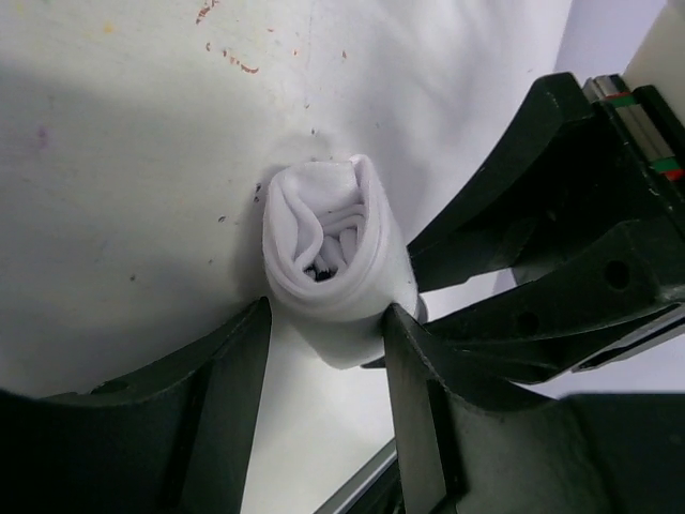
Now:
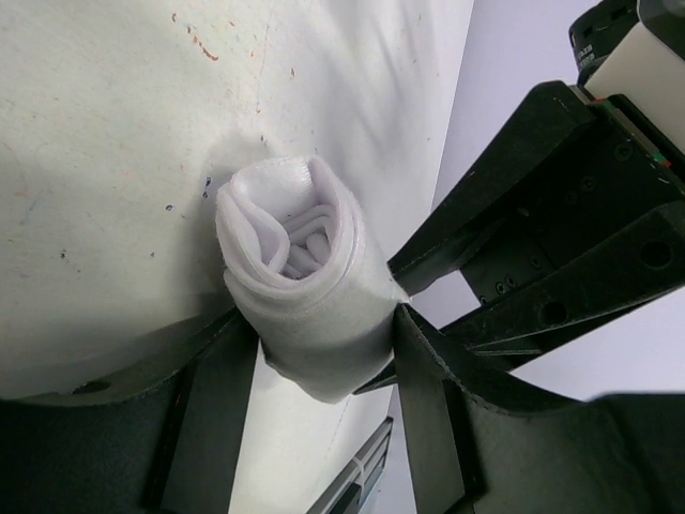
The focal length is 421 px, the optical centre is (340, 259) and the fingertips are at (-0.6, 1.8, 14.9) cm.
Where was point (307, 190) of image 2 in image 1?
[350, 190]
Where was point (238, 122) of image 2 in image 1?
[285, 124]
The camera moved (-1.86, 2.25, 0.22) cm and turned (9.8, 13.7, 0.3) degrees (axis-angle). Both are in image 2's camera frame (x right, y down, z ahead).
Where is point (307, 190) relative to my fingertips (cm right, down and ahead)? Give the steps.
Match in image 1: (350, 190)
Lens distortion: small
Without the rotation = (350, 190) rotated by (-9.8, -13.7, -0.3) degrees = (248, 262)
Disparity in y = 262 - 190 = 72 px
Pixels from centre = 262 - 259 = 3 px
Depth = (focal length * move down - pixels from centre * move ahead) / disparity = (421 * 2.25 - 3 * 0.22) / 72 = (947.25 - 0.66) / 72 = 946.59 / 72 = 13.1 cm
Right of the camera = (x - centre x) * depth / focal length = (307 - 340) * 13.1 / 421 = -1.0 cm
Down from the camera = (y - centre y) * depth / focal length = (190 - 259) * 13.1 / 421 = -2.1 cm
From the fingertips = (right, down, depth) - fingertips = (-1.0, -2.1, 13.1) - (-0.6, 1.8, 14.9) = (-0.4, -3.9, -1.8) cm
Would closing now pinch that exact spot? no
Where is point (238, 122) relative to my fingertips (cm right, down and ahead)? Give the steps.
Match in image 1: (285, 124)
Lens distortion: small
Without the rotation = (285, 124) rotated by (-9.8, -13.7, -0.3) degrees = (181, 195)
Disparity in y = 195 - 122 = 73 px
Pixels from centre = 195 - 259 = -64 px
Depth = (focal length * move down - pixels from centre * move ahead) / disparity = (421 * 2.25 - (-64) * 0.22) / 73 = (947.25 - (-14.08)) / 73 = 961.33 / 73 = 13.2 cm
Right of the camera = (x - centre x) * depth / focal length = (238 - 340) * 13.2 / 421 = -3.2 cm
Down from the camera = (y - centre y) * depth / focal length = (122 - 259) * 13.2 / 421 = -4.3 cm
From the fingertips = (right, down, depth) - fingertips = (-3.2, -4.3, 13.2) - (-0.6, 1.8, 14.9) = (-2.6, -6.1, -1.7) cm
Would closing now pinch that exact spot? no
